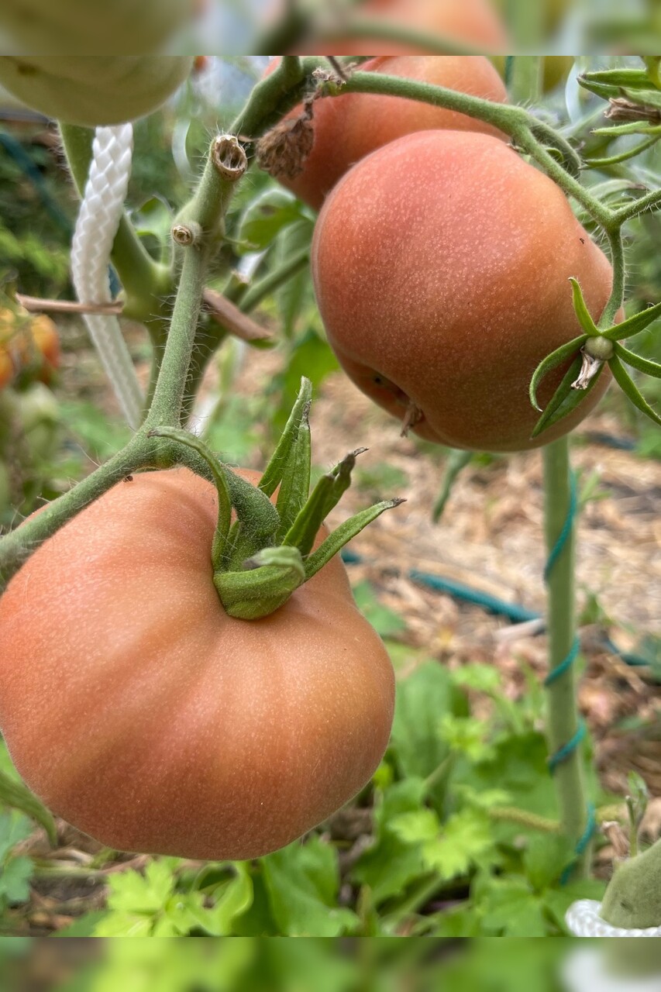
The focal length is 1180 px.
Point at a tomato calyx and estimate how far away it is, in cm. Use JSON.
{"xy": [281, 527], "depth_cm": 27.1}
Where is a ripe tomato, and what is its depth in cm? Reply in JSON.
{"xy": [455, 286], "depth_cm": 28.3}
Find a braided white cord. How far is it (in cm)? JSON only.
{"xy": [98, 258], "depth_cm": 34.5}
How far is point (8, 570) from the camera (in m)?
0.261
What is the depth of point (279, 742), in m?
0.253
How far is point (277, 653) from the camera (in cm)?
26.3
